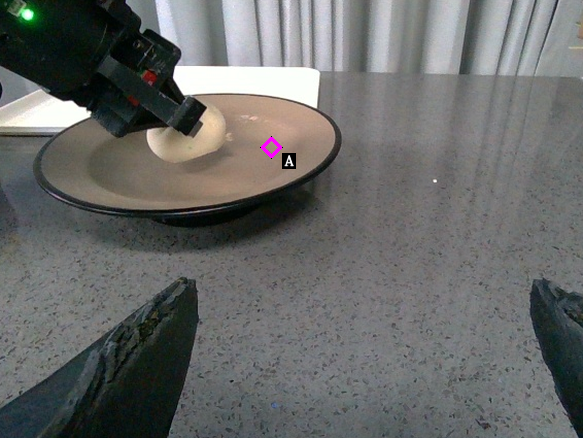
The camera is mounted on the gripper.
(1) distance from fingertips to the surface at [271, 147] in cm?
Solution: 27.5
